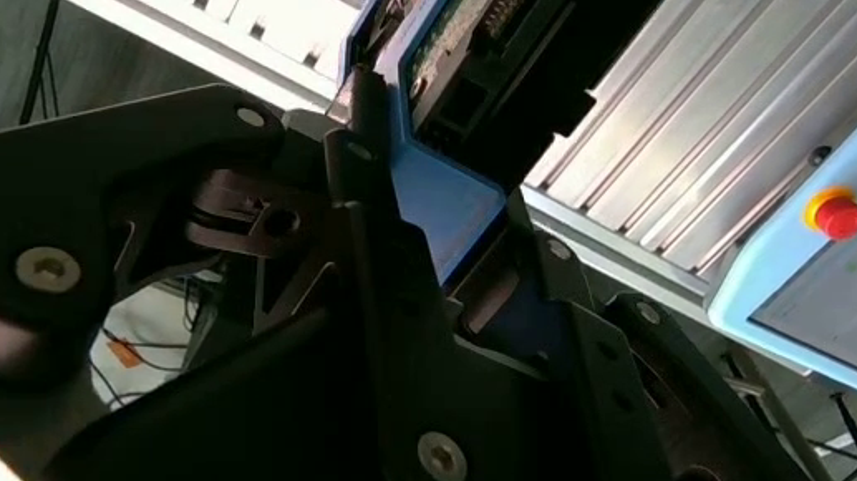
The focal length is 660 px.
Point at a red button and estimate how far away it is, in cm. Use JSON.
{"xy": [841, 216], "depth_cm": 43.8}
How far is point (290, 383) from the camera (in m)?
0.07
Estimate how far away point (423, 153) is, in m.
0.13
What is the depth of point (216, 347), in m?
1.18
